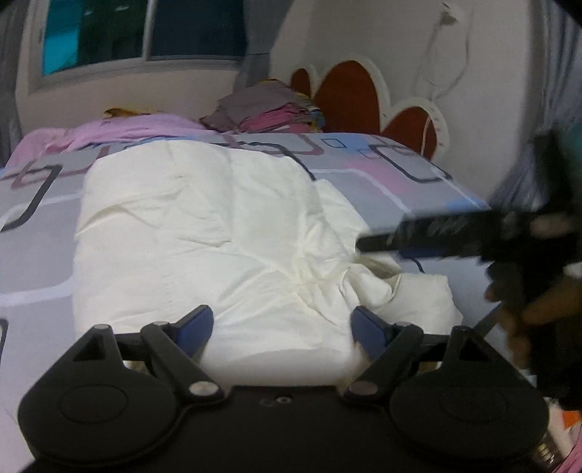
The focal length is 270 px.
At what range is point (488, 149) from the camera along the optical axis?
0.852 m

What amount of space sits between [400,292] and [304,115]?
151.1cm

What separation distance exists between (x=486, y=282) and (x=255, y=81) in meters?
1.977

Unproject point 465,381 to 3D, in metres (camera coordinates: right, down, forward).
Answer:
(0.048, 0.036, 0.054)

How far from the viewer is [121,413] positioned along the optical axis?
1.77 inches

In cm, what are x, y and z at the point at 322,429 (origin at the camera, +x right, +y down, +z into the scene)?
(0.8, 3.8, 4.7)

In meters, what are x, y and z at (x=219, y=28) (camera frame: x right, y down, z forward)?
(-0.479, -1.587, 1.448)

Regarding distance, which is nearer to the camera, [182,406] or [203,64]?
[182,406]

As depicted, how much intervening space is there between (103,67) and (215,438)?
2099mm

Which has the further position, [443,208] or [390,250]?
[443,208]

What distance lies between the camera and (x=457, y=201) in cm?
63.5

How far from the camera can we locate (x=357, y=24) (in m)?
1.254

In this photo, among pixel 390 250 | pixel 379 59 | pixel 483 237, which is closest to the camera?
pixel 483 237

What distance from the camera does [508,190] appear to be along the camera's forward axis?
0.714m

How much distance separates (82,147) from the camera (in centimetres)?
59.0

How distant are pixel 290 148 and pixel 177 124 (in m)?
0.431

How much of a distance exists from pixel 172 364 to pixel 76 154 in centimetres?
71.1

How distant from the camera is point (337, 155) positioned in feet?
2.276

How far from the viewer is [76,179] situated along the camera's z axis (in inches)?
16.22

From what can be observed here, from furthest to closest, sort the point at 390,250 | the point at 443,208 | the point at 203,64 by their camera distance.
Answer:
the point at 203,64 → the point at 443,208 → the point at 390,250

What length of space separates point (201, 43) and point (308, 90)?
2.866 feet

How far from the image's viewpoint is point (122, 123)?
718mm

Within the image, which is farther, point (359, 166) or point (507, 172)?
point (507, 172)
